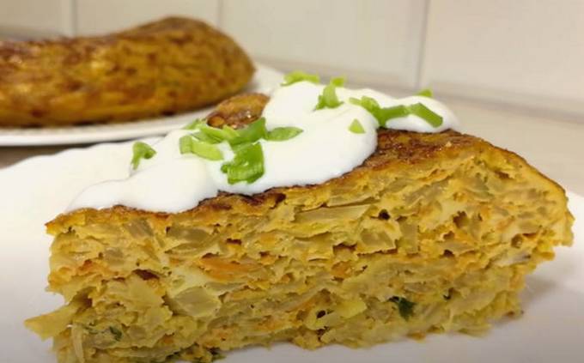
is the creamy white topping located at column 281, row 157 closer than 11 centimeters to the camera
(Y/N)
N
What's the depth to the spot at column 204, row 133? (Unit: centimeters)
28.5 centimeters
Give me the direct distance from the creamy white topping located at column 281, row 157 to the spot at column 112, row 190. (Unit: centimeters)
3.8 centimeters
